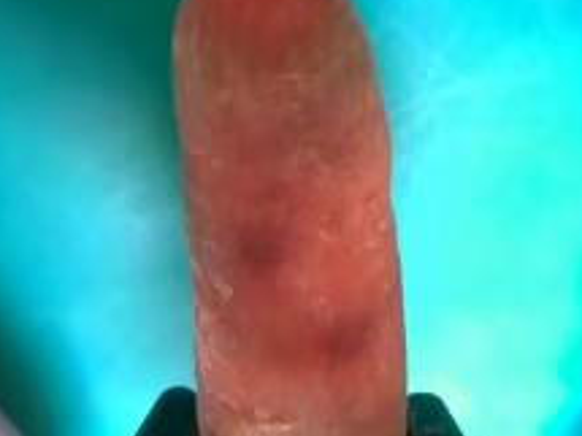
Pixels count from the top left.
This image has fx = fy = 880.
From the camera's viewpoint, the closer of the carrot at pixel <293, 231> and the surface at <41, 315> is the carrot at pixel <293, 231>.
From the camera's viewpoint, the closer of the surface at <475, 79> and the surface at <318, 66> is the surface at <318, 66>.
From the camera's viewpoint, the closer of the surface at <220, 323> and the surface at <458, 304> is the surface at <220, 323>.
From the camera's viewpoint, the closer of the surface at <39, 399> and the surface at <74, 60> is the surface at <74, 60>.
